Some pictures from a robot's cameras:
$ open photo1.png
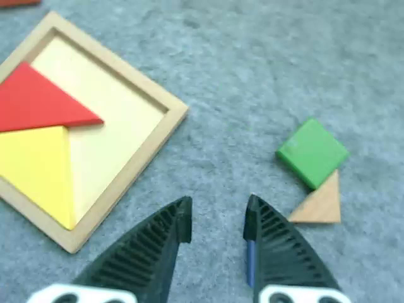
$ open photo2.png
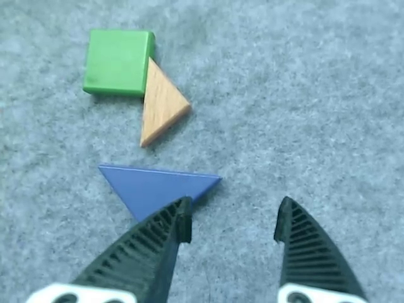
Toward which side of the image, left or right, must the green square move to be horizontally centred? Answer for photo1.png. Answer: left
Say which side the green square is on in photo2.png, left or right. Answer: left
